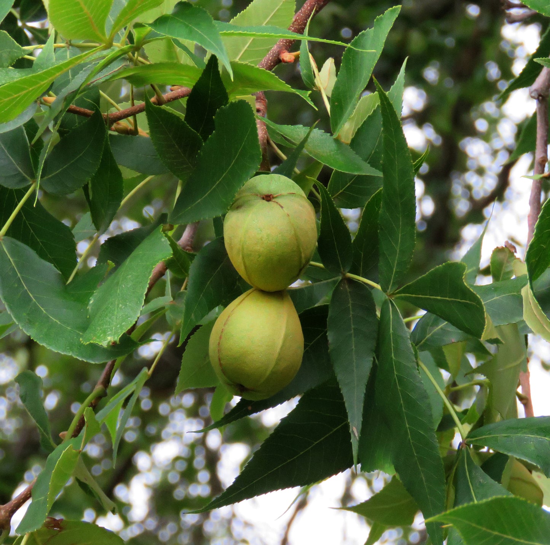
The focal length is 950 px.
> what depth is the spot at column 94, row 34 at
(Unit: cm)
30.6
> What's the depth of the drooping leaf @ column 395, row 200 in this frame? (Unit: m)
0.309
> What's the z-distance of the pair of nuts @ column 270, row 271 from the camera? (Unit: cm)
29.8
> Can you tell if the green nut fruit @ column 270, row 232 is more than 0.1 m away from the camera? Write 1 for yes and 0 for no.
1
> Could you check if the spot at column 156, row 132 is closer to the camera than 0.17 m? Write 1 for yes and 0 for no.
0
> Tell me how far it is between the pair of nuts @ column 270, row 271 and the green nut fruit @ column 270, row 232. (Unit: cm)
1.2
